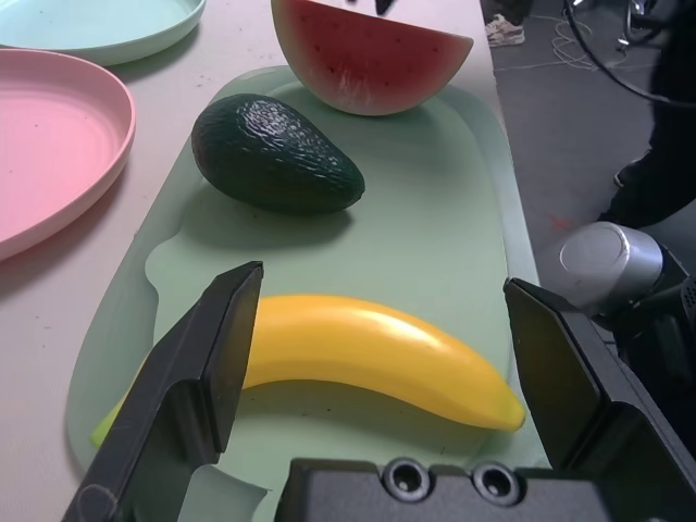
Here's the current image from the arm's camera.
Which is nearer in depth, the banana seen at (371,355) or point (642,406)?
Point (642,406).

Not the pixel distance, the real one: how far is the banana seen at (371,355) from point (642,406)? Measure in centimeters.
10.0 cm.

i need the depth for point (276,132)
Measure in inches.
8.7 in.

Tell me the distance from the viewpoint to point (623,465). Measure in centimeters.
7.9 cm.

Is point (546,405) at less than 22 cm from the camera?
Yep.

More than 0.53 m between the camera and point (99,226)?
Nope.

